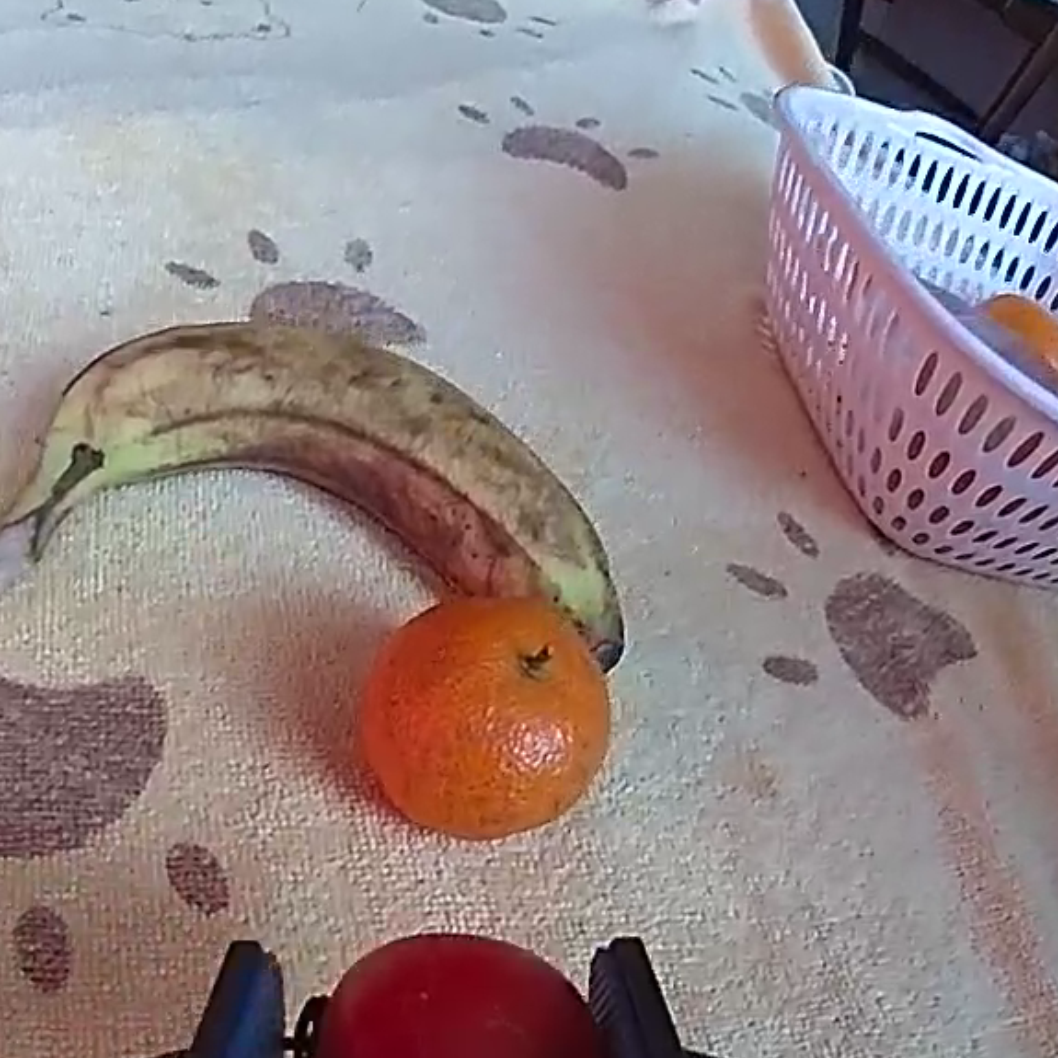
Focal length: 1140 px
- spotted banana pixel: (300, 442)
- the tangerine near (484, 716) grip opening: 1.6 inches
